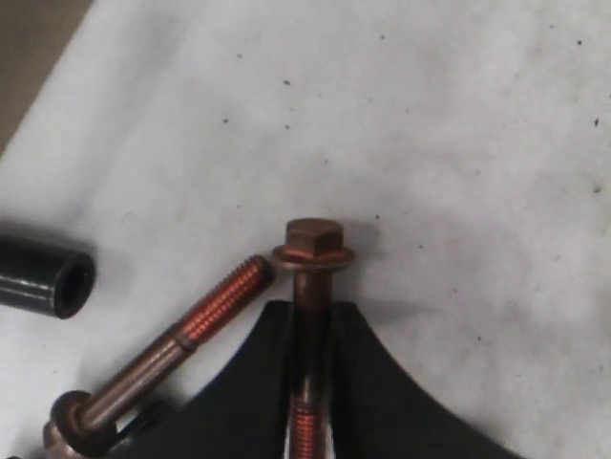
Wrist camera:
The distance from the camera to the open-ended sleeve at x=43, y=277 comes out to 12 cm.
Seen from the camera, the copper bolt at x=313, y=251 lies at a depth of 11 cm.
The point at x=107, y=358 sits 14 cm from the camera.
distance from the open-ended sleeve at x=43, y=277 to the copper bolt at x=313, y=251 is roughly 7 cm
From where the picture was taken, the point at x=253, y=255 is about 13 cm away.
